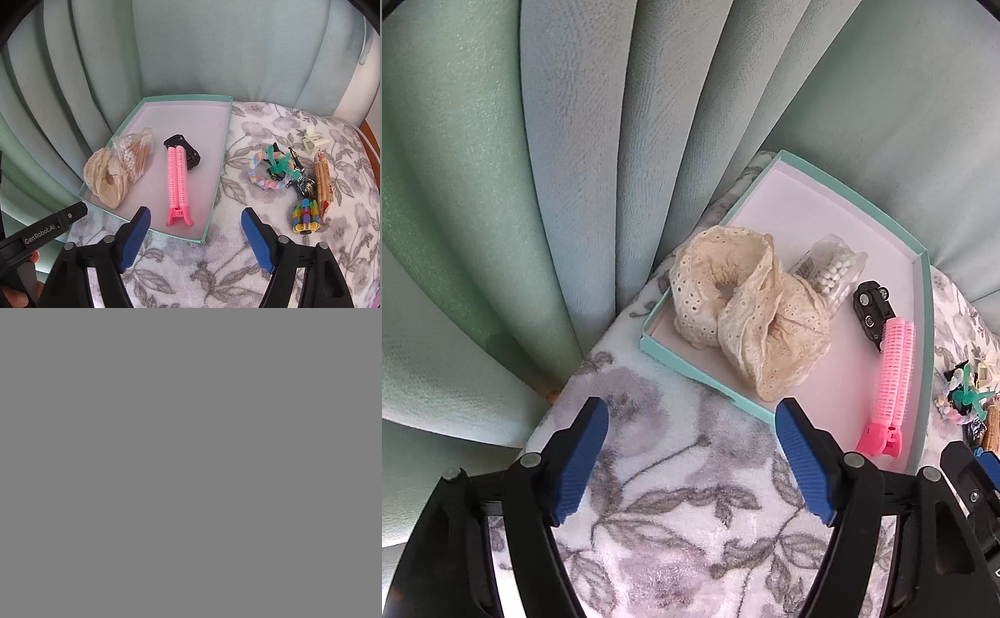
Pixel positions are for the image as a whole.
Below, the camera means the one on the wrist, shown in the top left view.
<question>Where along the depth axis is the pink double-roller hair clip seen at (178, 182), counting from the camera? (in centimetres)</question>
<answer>19.1 cm</answer>
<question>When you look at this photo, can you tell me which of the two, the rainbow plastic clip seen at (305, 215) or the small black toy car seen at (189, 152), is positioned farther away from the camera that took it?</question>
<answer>The small black toy car</answer>
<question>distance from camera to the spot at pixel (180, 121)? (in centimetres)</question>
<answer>32.9 cm</answer>
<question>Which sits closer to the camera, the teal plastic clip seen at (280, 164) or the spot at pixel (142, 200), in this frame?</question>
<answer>The teal plastic clip seen at (280, 164)</answer>
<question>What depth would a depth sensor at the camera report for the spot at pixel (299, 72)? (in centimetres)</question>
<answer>22.5 cm</answer>
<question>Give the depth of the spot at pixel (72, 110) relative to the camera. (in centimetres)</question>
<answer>20.8 cm</answer>
